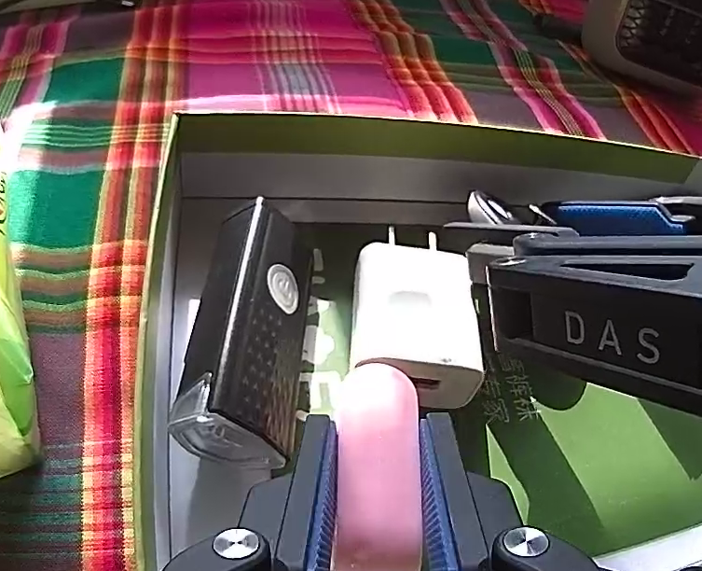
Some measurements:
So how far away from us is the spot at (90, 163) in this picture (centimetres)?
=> Roughly 19.3 centimetres.
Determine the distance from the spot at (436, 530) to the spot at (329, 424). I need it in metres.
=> Best guess: 0.033 metres.
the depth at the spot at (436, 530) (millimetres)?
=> It's roughly 88 millimetres from the lens.
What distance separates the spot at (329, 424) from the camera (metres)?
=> The camera is 0.112 metres from the spot at (329, 424).
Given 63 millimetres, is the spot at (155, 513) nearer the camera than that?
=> no
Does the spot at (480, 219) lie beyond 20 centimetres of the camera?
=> no
